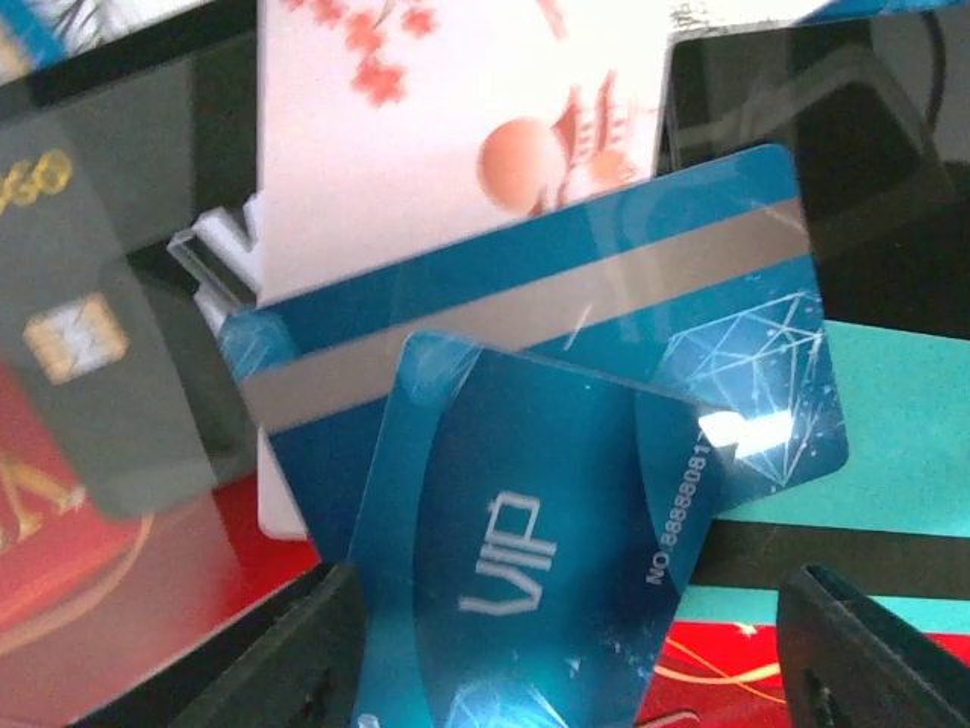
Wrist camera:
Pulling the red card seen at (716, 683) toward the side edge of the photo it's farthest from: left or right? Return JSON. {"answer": "left"}
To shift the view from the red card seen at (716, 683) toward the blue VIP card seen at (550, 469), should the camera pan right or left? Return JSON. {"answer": "left"}
